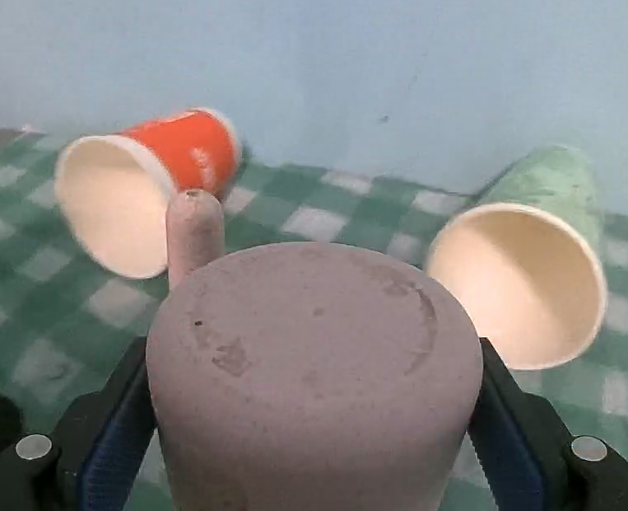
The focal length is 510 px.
- What is the range offset of point (x=27, y=147) behind the pink cup at (x=310, y=426)?
A: 22.6 inches B: 13.7 inches
- B: 13.7 inches
- What's the distance to the green paper cup at (x=528, y=269) from the camera position?
A: 5.2 inches B: 10.1 inches
- B: 10.1 inches
- Report the depth value at the orange paper cup at (x=158, y=187).
A: 4.5 inches B: 2.1 inches C: 9.8 inches D: 0.9 inches
- C: 9.8 inches
- Kindly provide the distance between the orange paper cup at (x=158, y=187) and the green paper cup at (x=528, y=269).
A: 7.8 inches B: 4.3 inches
- A: 7.8 inches
- What's the distance from my viewpoint to point (x=554, y=192)?
A: 5.1 inches B: 1.8 inches C: 8.4 inches D: 3.0 inches
- C: 8.4 inches
- How far does point (x=605, y=153) lie from the point of view of this shot?
A: 21.8 inches B: 41.4 inches C: 11.5 inches D: 78.5 inches
- C: 11.5 inches
